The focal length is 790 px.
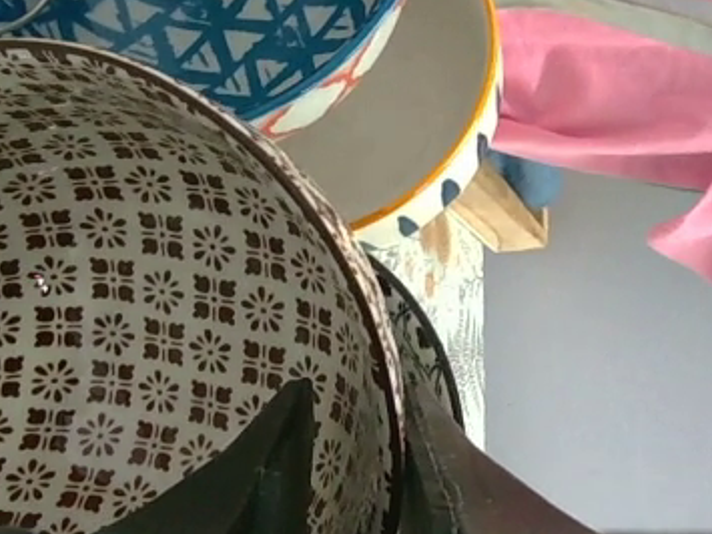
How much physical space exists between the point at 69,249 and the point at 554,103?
40.3 cm

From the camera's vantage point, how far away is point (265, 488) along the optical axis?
9.1 centimetres

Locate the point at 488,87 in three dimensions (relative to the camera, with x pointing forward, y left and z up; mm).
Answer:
(219, -37, 50)

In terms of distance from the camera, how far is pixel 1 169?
6.18 inches

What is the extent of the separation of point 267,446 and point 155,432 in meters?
0.085

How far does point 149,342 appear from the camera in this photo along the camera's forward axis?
0.180m

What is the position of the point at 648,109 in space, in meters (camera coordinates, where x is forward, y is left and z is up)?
(0.489, -0.181, 0.097)

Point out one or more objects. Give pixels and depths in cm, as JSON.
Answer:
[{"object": "brown-patterned white bowl", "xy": [69, 310], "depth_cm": 17.8}, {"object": "yellow-rimmed bowl", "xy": [408, 87], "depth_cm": 22.5}]

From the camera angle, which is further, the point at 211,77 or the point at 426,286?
the point at 426,286

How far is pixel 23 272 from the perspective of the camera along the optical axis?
174 millimetres

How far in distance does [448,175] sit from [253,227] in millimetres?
79

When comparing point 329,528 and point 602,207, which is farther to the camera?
point 602,207

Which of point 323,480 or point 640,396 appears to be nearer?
point 323,480

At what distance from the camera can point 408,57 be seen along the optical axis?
228mm

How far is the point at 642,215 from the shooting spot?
742 mm

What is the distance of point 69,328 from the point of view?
0.179 m

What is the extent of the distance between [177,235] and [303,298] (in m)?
0.032

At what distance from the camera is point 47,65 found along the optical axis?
0.423 ft
